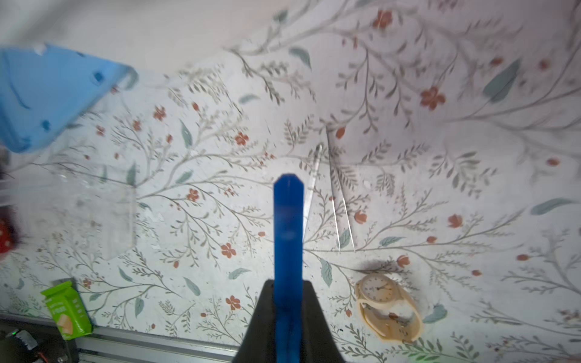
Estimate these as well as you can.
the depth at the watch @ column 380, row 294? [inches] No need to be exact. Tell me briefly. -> The watch @ column 380, row 294 has a depth from the camera of 7 in.
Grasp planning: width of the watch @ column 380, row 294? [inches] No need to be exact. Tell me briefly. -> The real width of the watch @ column 380, row 294 is roughly 2 in.
